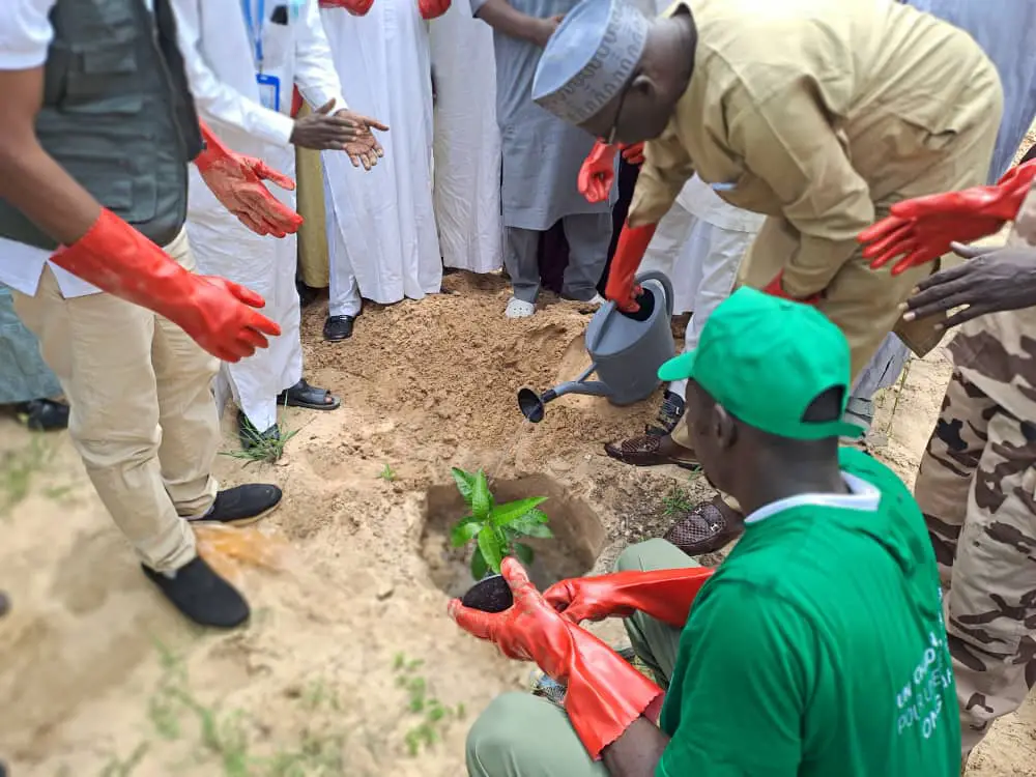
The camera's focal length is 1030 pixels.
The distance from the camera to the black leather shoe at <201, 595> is 7.0 ft.
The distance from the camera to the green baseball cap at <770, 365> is 4.3 ft.
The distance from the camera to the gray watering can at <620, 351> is 8.0 ft.
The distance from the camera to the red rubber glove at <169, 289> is 5.4 ft.
